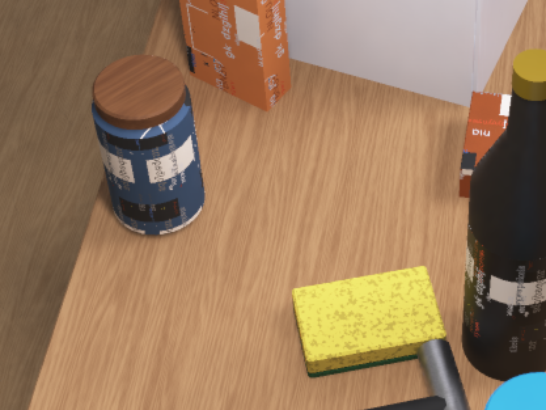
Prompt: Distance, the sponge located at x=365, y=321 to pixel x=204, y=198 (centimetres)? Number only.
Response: 20

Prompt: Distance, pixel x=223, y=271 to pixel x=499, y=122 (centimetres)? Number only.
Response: 27

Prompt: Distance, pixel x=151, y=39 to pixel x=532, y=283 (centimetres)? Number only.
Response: 52

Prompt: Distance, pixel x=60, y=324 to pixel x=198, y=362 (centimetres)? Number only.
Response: 12

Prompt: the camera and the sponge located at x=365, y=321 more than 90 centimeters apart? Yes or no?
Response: Yes

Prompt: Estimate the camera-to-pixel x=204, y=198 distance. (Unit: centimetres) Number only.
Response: 127

